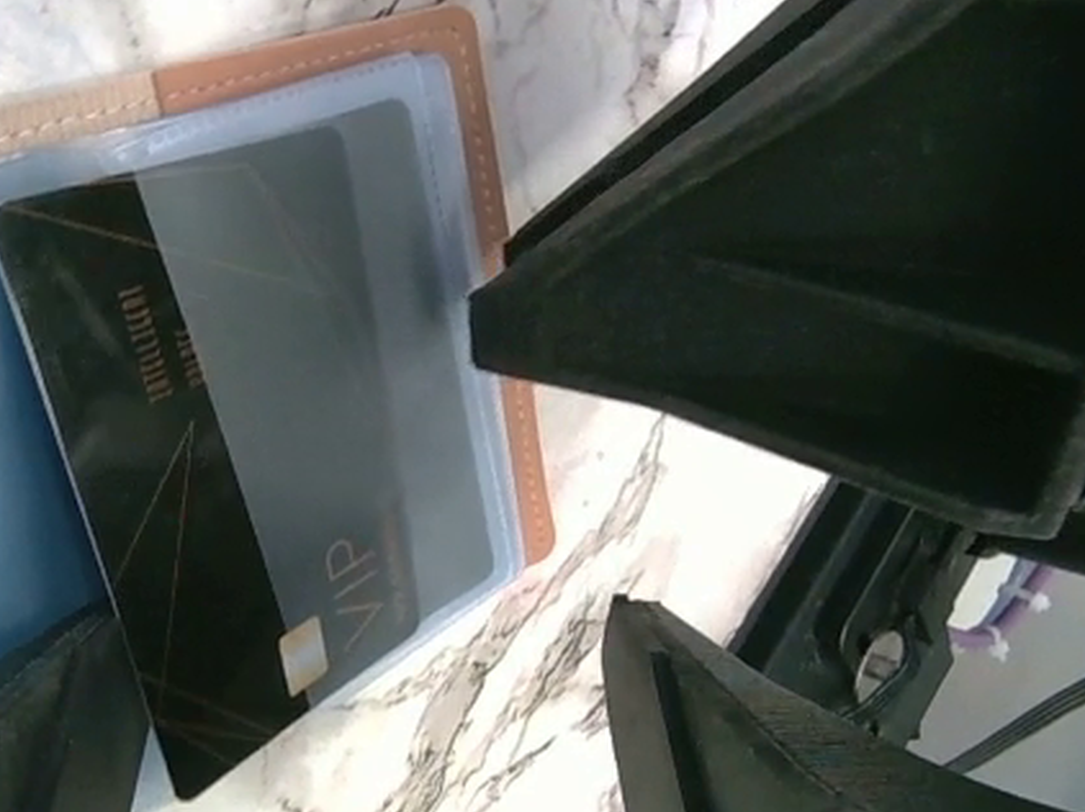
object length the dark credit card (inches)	3.4
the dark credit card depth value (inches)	5.6
